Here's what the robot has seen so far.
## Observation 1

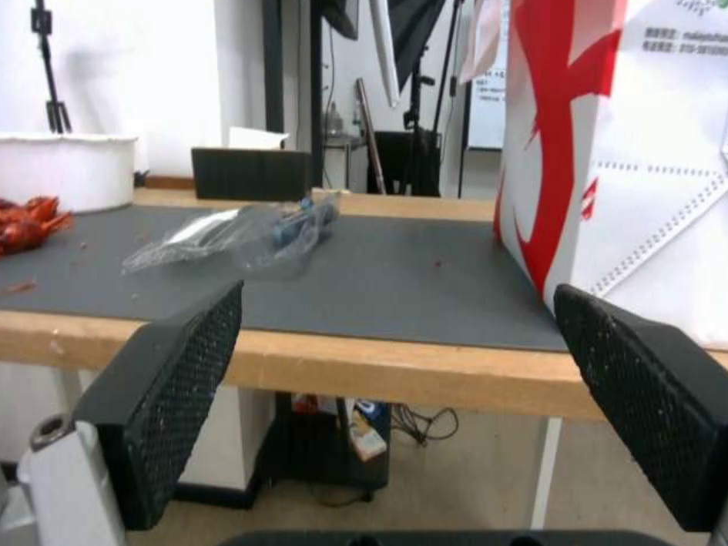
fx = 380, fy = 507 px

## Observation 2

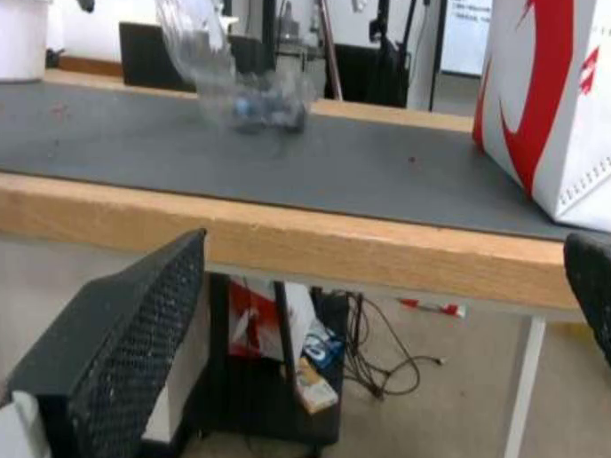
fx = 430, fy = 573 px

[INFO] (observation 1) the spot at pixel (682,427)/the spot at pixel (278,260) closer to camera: The spot at pixel (682,427)
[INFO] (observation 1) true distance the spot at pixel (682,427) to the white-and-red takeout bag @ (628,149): 9.5 inches
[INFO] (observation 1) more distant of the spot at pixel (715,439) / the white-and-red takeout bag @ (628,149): The white-and-red takeout bag @ (628,149)
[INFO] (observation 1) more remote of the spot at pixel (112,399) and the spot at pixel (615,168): The spot at pixel (615,168)
